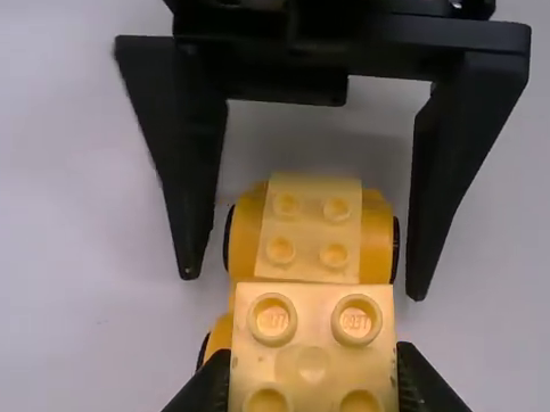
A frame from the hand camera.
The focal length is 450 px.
Prompt: If you measured from the camera, how much farther would the spot at <104, 57> be than the spot at <424, 18>? (in inches) Digits only.
Response: 5.0

Prompt: What depth does the camera see the light yellow block at <313, 370> at? (in inches) Digits only.
Response: 3.2

Prompt: Estimate depth: the spot at <403, 126>. (in inches) Digits only.
Response: 8.3

Prompt: distance camera the spot at <306, 315>
(in inches) Digits only.
Response: 3.4

Prompt: What distance is the spot at <64, 42> from the camera at? (in inches) Digits only.
Response: 10.0

